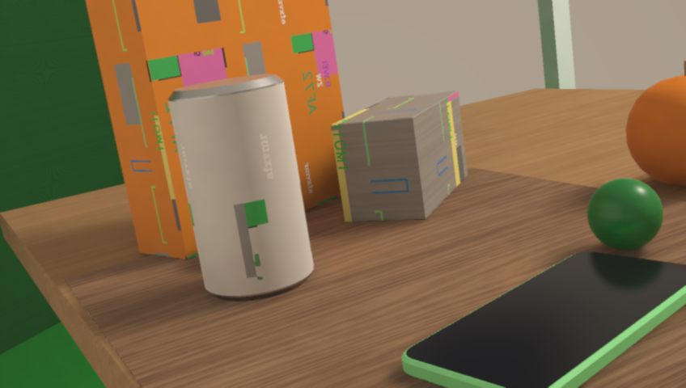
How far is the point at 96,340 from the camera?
1.379 feet

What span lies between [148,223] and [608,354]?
0.355 meters

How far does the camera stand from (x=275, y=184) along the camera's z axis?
0.430 meters

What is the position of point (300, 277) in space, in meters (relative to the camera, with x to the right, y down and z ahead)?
(-0.024, 0.048, 0.447)

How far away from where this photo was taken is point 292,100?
61.1cm

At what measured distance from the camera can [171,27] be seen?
0.522m

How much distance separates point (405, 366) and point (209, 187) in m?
0.161

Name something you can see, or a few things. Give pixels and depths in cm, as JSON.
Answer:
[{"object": "can", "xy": [243, 186], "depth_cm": 42.2}, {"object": "box", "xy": [400, 157], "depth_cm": 54.6}, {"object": "ball", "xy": [624, 213], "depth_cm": 41.1}]

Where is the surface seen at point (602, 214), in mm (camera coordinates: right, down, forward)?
(140, 11, 418)

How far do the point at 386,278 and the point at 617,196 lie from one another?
0.134 metres

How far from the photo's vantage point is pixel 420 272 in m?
0.445

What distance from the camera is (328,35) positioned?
641mm

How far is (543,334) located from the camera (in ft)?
1.063

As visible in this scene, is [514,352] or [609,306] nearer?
[514,352]

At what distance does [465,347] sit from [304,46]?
1.175 ft

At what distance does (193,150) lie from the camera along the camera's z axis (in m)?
0.423

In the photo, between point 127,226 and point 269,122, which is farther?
point 127,226

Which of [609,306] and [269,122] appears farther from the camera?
[269,122]
